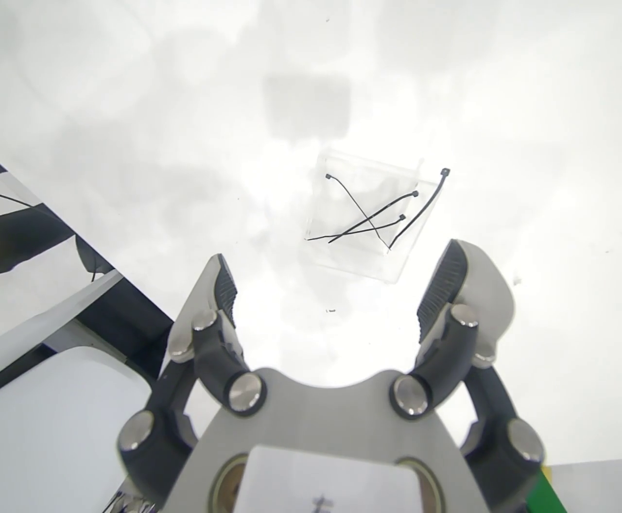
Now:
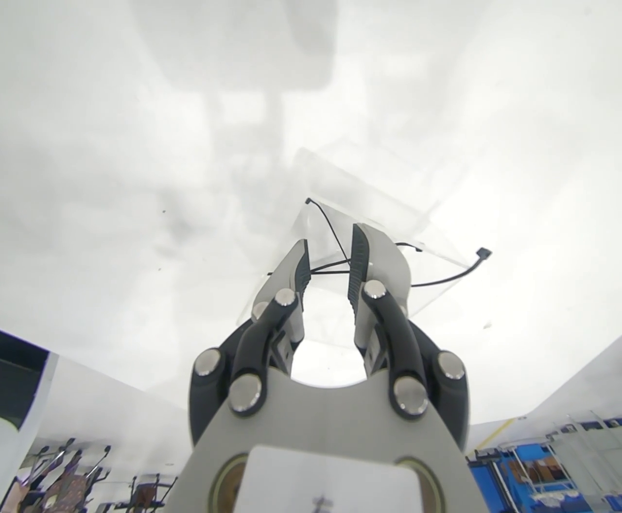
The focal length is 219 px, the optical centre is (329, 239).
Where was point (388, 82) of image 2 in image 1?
[361, 90]
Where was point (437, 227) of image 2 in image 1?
[431, 181]
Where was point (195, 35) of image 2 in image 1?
[260, 97]
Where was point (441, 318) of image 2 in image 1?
hidden
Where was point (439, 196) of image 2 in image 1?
[422, 154]
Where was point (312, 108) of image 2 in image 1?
[320, 116]
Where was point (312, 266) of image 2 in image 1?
[341, 229]
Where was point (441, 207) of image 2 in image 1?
[428, 163]
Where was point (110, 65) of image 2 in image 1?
[225, 121]
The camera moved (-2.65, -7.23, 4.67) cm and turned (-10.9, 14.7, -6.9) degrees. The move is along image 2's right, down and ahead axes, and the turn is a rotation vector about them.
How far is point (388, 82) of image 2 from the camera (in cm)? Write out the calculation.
In image 1: (361, 90)
Lens distortion: small
With the camera's turn undone = (361, 90) rotated by (10.9, -14.7, 6.9) degrees = (328, 25)
Shift in x = 328 - 388 = -60 px
Pixels from centre = 328 - 329 = -1 px
Depth = (focal length · move right - pixels from centre · move ahead) / shift = (219 · (-2.65) - (-1) · 4.67) / (-60) = (-580.35 - (-4.67)) / (-60) = -575.68 / (-60) = 9.6 cm
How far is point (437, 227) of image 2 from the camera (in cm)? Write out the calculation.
In image 1: (431, 181)
Lens distortion: small
With the camera's turn undone = (431, 181) rotated by (10.9, -14.7, 6.9) degrees = (381, 150)
Shift in y = 150 - 227 = -77 px
Pixels from centre = 150 - 239 = -89 px
Depth = (focal length · move down - pixels from centre · move ahead) / shift = (219 · (-7.23) - (-89) · 4.67) / (-77) = (-1583.37 - (-415.63)) / (-77) = -1167.74 / (-77) = 15.2 cm
